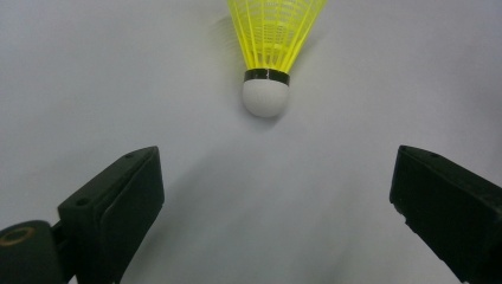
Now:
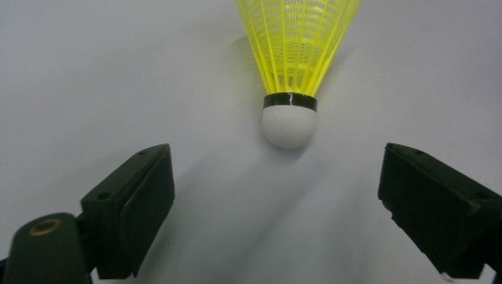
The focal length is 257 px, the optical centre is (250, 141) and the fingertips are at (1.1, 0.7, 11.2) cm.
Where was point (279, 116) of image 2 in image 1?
[257, 89]
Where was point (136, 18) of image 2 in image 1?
out of view
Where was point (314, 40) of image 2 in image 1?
[288, 24]
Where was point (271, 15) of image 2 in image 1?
[252, 1]
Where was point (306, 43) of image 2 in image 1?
[282, 25]
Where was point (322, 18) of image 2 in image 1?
[296, 5]
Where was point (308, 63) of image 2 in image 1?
[283, 43]
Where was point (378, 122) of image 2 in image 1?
[344, 99]
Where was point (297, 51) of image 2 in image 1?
[274, 33]
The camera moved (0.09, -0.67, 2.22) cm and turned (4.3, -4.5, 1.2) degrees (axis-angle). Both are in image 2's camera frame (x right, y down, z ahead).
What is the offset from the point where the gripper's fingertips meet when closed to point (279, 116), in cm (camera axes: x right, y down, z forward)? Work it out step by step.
Match in image 1: (257, 89)
Lens distortion: small
Without the rotation = (257, 89) rotated by (-4.3, 4.5, -1.2) degrees = (276, 108)
Parallax in y = 108 - 116 = -8 px, too small to triangulate
Estimated depth: about 11.7 cm
Right of the camera = (x - centre x) * depth / focal length = (279 - 250) * 11.7 / 257 = 1.3 cm
Down from the camera = (y - centre y) * depth / focal length = (116 - 141) * 11.7 / 257 = -1.1 cm
From the fingertips = (right, down, depth) - fingertips = (1.3, -1.1, 11.7) - (1.1, 0.7, 11.2) = (0.2, -1.8, 0.5) cm
If I closed now, would that point be between the fingertips? maybe
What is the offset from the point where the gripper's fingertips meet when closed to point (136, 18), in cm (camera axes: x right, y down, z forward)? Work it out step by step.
Match in image 1: out of view, so can't triangulate
Estimated depth: about 15.2 cm
Right of the camera = (x - centre x) * depth / focal length = (136 - 250) * 15.2 / 257 = -6.7 cm
Down from the camera = (y - centre y) * depth / focal length = (18 - 141) * 15.2 / 257 = -7.3 cm
From the fingertips = (right, down, depth) - fingertips = (-6.7, -7.3, 15.2) - (1.1, 0.7, 11.2) = (-7.8, -8.0, 4.0) cm
If I closed now, would that point be between the fingertips? no
